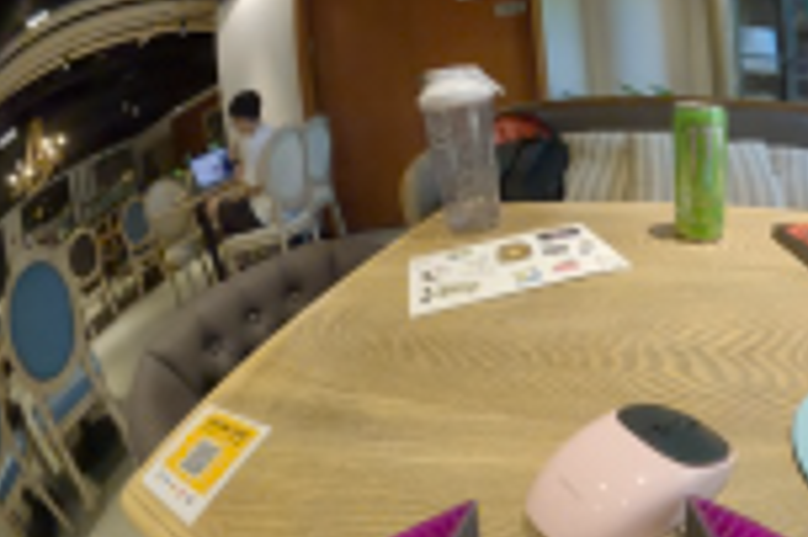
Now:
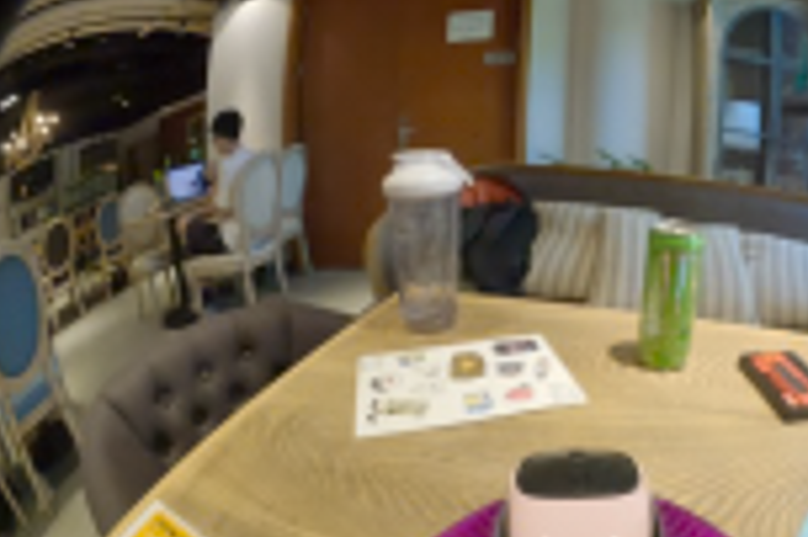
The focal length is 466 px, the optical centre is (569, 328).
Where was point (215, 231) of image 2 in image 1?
[246, 206]
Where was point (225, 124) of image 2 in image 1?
[244, 105]
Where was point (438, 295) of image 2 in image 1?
[480, 204]
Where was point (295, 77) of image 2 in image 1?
[307, 53]
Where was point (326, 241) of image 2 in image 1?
[359, 207]
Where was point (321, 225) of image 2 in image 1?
[352, 192]
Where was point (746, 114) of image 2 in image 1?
[763, 39]
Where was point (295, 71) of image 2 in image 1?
[306, 48]
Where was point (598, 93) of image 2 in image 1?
[613, 31]
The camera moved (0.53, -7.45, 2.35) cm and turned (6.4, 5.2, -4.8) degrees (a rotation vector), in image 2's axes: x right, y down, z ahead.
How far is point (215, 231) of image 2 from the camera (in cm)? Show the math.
Same point in image 1: (246, 206)
Lens distortion: too large to triangulate
Depth by eye ≈ 195.6 cm
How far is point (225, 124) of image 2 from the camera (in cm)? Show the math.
Same point in image 1: (244, 105)
Lens distortion: too large to triangulate
Depth by eye ≈ 191.8 cm
